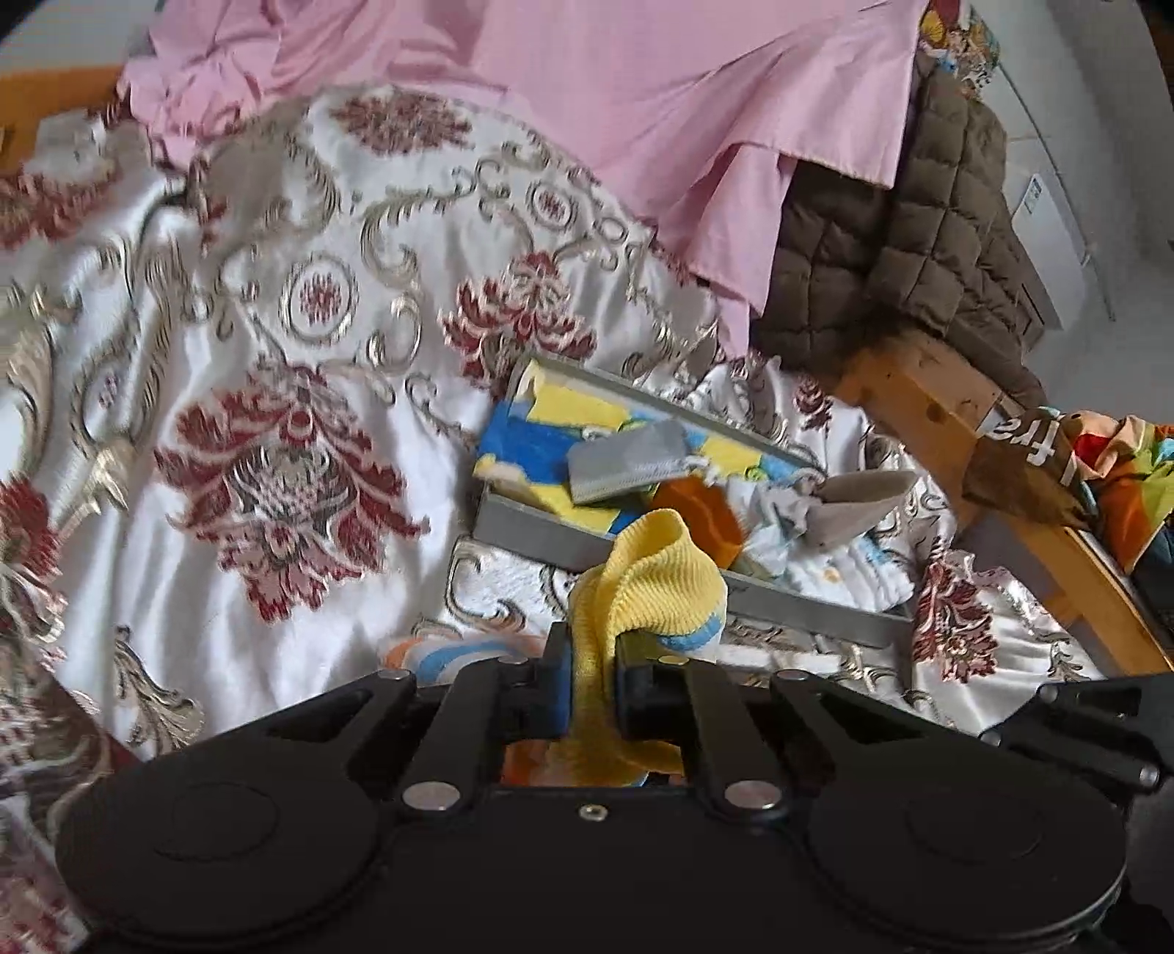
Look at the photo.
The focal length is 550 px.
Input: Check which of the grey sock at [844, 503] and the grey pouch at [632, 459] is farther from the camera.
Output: Looks like the grey sock.
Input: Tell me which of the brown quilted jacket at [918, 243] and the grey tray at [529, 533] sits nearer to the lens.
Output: The grey tray is the nearer one.
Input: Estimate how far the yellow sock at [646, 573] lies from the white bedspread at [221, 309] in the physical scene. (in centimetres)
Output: About 37.0cm, straight-line.
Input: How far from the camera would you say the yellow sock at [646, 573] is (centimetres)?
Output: I'd say 14.3cm.
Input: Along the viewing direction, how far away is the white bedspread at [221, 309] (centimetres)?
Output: 31.4cm from the camera.
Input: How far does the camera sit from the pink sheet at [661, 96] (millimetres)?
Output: Depth: 799mm.
